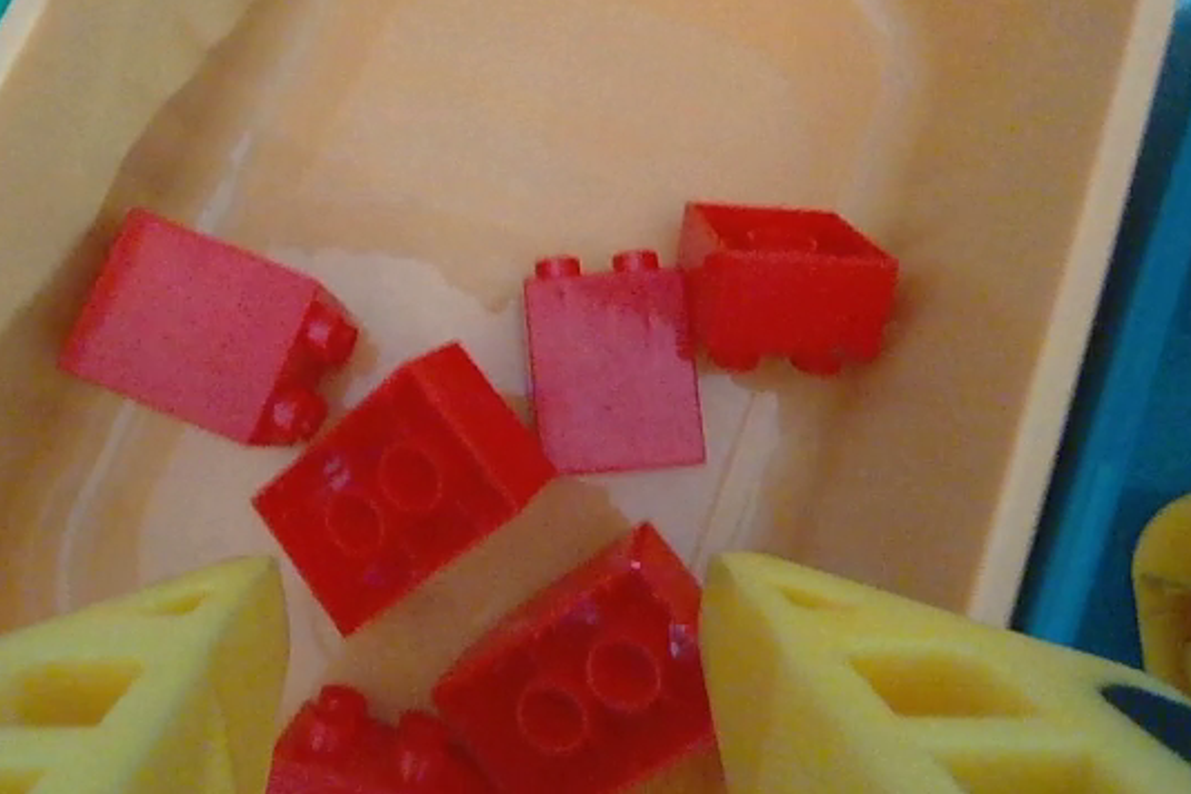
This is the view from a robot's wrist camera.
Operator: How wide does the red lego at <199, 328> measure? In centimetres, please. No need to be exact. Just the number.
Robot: 4
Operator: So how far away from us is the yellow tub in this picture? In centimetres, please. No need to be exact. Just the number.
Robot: 20
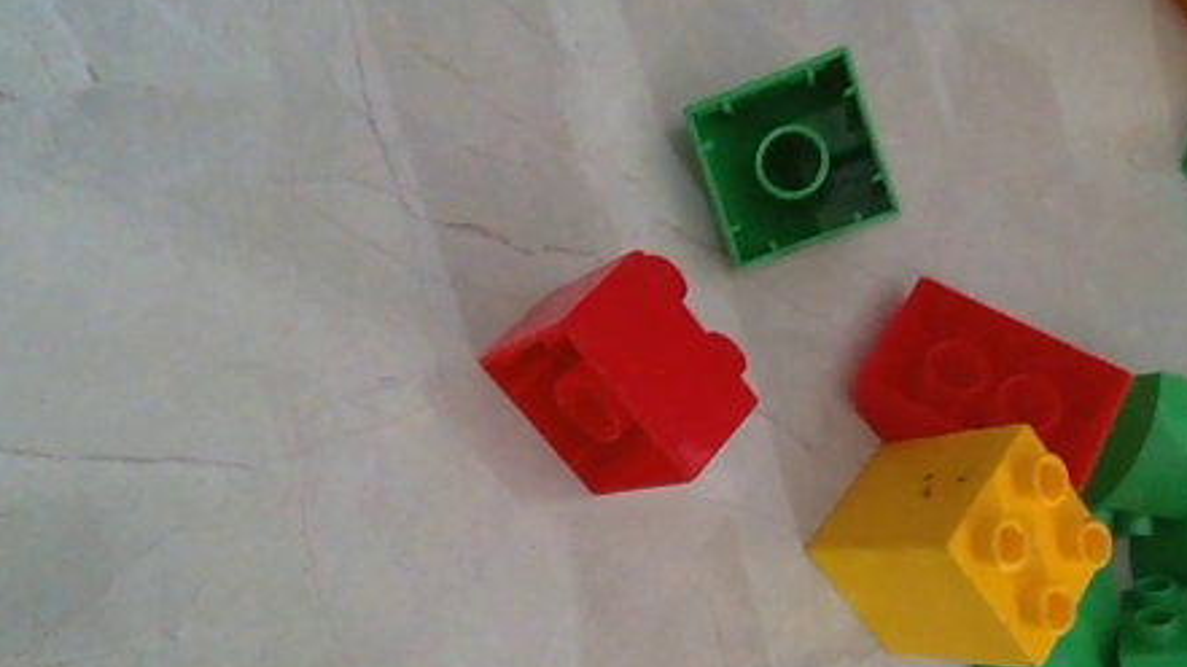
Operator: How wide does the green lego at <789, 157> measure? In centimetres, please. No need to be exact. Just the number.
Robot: 3
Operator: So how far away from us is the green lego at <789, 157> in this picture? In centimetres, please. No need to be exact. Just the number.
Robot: 20
